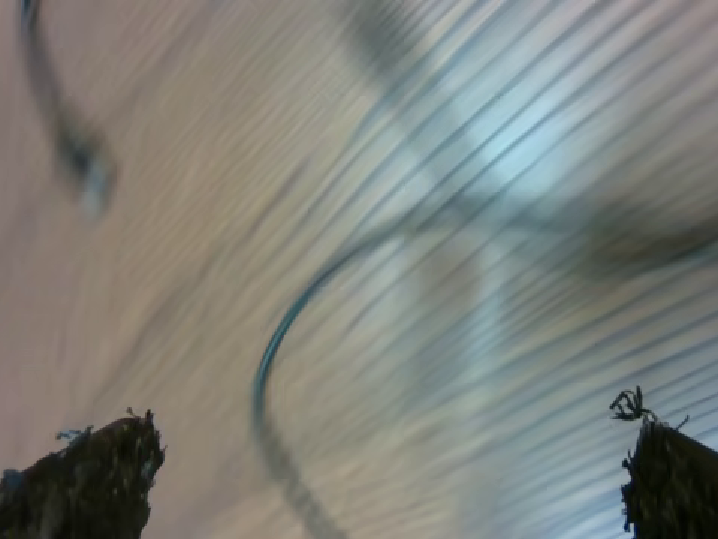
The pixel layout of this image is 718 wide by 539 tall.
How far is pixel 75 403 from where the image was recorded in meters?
0.305

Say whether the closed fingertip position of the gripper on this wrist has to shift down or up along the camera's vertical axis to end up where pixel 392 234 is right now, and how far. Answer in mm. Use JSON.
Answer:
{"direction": "up", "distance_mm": 49}

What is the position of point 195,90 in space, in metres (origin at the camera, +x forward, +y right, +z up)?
(0.234, -0.076, 0.084)

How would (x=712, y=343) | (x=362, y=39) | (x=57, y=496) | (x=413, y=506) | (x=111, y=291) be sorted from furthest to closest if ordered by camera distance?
1. (x=111, y=291)
2. (x=413, y=506)
3. (x=362, y=39)
4. (x=712, y=343)
5. (x=57, y=496)

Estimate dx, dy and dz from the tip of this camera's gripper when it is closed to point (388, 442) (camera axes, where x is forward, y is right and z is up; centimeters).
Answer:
(13.1, 0.6, -4.6)

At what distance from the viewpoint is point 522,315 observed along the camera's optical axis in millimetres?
191

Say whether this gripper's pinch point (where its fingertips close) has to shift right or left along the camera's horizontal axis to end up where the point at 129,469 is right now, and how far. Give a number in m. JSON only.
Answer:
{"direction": "left", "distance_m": 0.048}

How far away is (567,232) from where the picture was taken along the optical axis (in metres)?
0.179

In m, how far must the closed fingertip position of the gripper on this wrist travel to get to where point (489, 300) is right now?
0.113

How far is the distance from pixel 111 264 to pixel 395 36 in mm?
192

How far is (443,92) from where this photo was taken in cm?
18.9

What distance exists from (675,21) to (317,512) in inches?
10.30

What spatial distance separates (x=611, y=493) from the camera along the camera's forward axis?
190 mm

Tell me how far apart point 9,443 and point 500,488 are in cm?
31.8

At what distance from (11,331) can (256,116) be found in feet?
0.724

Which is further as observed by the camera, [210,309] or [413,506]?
[210,309]

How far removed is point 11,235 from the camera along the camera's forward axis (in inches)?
11.87

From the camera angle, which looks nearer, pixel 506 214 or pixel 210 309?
pixel 506 214

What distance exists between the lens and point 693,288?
0.165 m

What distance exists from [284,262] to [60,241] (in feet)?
0.476

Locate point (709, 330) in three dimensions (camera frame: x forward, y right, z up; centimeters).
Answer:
(16.5, 12.8, -2.2)

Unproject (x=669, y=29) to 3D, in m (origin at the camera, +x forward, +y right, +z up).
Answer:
(0.155, 0.106, 0.082)

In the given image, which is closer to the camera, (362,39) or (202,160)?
(362,39)

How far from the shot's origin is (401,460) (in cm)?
22.5

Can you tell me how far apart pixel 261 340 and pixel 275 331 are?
1.0cm

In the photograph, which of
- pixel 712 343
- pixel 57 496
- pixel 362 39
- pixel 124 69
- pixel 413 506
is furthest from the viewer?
pixel 124 69

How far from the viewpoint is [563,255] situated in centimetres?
18.1
